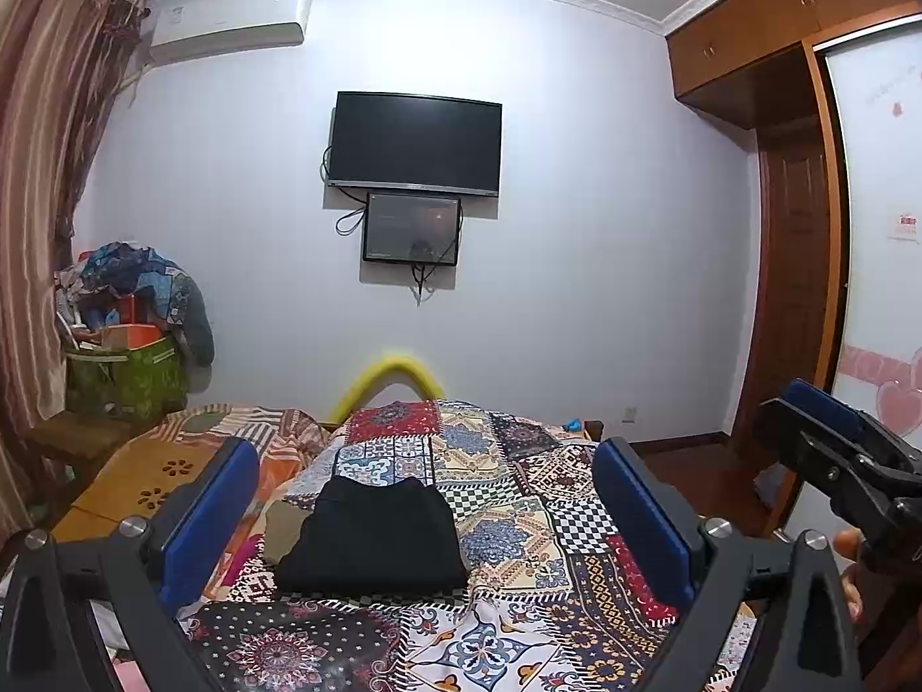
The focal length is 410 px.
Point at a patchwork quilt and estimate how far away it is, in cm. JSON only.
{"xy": [490, 613], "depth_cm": 41.0}
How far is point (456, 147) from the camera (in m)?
1.59
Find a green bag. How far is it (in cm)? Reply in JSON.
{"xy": [126, 377], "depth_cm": 123.6}
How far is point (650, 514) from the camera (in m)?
0.08
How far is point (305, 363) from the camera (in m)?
1.76
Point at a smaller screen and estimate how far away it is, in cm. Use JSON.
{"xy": [410, 227], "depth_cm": 163.2}
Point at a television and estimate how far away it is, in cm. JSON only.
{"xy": [416, 143], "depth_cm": 156.9}
